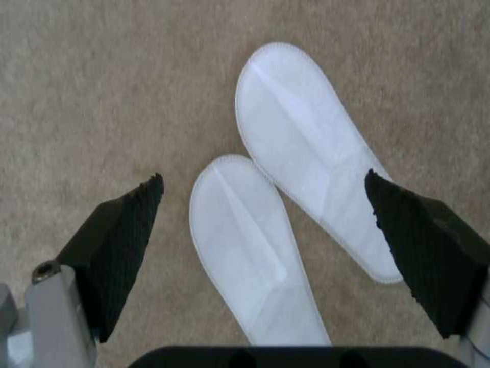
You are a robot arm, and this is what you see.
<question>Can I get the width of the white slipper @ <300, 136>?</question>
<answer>About 11.1 centimetres</answer>
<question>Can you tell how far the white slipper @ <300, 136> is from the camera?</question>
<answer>About 30.0 centimetres</answer>
